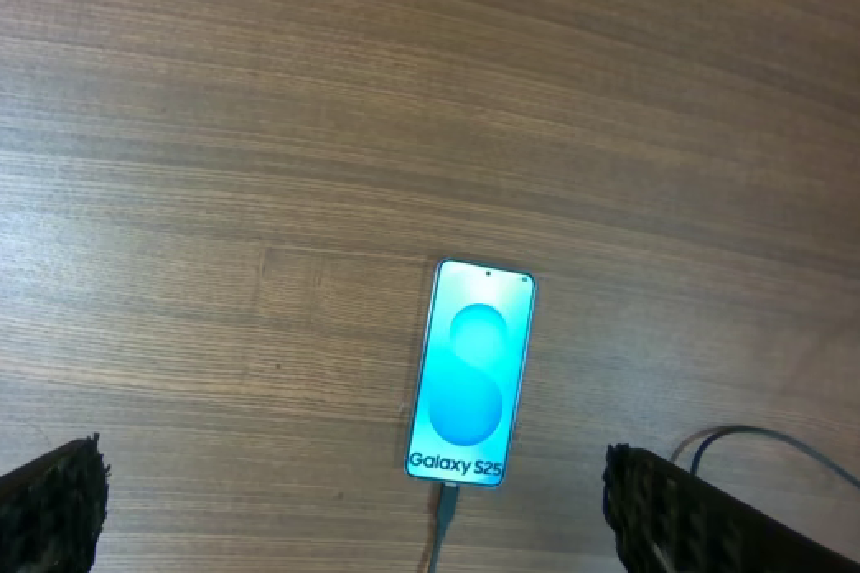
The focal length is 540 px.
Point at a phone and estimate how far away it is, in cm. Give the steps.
Pixel: (483, 300)
Opposite edges: (452, 480), (488, 266)
Span in the image = √((488 − 452)² + (480 − 266)²) = 217 px
True span ≈ 14.4 cm
Distance from the camera = focal length × true span / span in the image = 540 × 14.4 / 217 = 35.8 cm
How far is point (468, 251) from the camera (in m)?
0.364
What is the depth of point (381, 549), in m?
0.352
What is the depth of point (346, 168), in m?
0.351
